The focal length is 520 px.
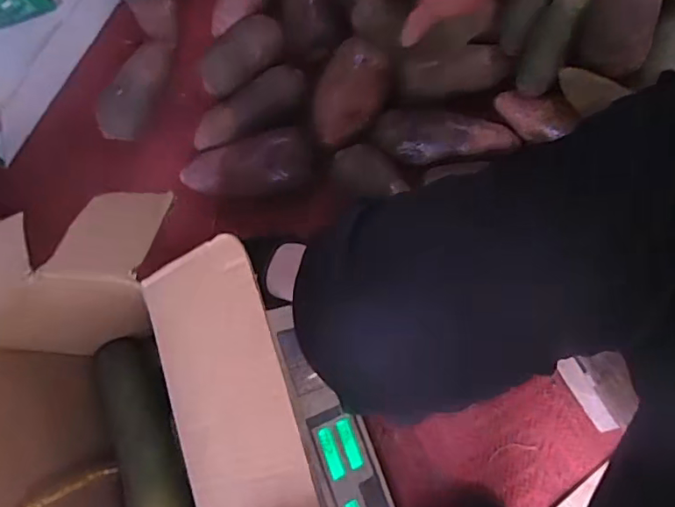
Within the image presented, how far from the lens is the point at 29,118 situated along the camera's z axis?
2.342 feet

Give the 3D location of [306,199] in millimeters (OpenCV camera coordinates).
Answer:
(-40, -70, 672)

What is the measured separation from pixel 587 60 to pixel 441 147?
0.200 m

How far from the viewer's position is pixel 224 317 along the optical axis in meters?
0.277

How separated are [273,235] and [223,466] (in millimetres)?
416

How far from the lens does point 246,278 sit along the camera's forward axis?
0.864 ft

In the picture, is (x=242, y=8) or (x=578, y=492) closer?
(x=578, y=492)

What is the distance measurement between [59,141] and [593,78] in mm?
713

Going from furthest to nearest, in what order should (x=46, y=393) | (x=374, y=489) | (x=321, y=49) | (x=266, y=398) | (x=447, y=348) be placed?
(x=321, y=49) > (x=374, y=489) > (x=46, y=393) > (x=447, y=348) > (x=266, y=398)

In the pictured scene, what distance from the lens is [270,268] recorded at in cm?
62.1

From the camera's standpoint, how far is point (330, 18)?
690 mm

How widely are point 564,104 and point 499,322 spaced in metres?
0.449

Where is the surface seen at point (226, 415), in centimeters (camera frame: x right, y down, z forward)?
(-5.8, 8.5, 27.4)

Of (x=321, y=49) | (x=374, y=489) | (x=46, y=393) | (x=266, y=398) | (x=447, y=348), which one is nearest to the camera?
(x=266, y=398)

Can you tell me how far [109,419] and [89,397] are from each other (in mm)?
26

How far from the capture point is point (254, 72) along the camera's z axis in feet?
2.232

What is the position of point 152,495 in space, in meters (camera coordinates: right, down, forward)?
(-0.157, 0.205, 0.442)

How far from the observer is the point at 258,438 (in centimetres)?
26.2

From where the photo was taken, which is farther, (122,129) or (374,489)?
(122,129)

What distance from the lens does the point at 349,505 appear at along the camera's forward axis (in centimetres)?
58.3

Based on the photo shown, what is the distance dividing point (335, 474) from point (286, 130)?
42.4cm

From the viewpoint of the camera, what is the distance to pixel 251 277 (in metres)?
0.262

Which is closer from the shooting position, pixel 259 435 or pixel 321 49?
pixel 259 435
